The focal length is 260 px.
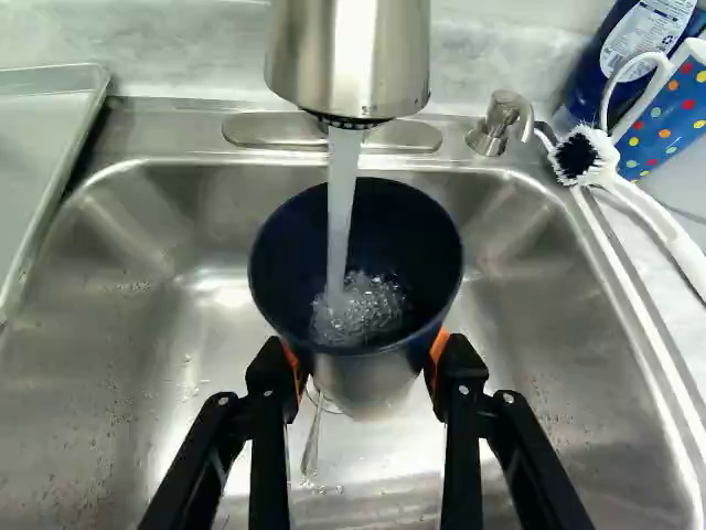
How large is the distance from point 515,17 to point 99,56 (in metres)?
0.487

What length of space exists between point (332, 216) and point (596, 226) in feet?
1.122

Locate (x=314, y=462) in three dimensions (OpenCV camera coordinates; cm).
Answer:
(-6.5, 24.9, 34.8)

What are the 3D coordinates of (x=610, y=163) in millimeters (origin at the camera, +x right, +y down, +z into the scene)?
(279, -126, 292)

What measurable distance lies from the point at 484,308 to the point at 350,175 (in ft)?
1.330

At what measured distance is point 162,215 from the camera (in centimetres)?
31.3

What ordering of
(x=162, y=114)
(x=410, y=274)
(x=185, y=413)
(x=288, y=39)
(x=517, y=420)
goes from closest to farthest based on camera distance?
(x=288, y=39), (x=517, y=420), (x=410, y=274), (x=162, y=114), (x=185, y=413)

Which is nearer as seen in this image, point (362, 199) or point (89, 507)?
point (362, 199)

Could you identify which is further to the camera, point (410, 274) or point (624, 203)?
point (624, 203)

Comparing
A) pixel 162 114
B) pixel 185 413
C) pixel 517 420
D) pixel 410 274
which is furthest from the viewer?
pixel 185 413

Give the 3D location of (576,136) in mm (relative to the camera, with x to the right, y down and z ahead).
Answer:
(249, -162, 303)

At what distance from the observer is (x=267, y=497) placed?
8.3 centimetres

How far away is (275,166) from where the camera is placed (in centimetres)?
29.4

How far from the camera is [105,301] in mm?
277

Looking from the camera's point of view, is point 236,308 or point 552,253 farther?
point 236,308

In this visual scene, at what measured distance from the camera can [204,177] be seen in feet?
0.962

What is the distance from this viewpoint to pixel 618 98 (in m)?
0.304

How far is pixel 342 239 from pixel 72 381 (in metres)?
0.296

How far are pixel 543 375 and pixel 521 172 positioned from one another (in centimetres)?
26.6

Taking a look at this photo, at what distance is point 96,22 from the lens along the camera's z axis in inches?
10.06

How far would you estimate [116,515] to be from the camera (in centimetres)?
25.7

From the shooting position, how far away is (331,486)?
1.100ft
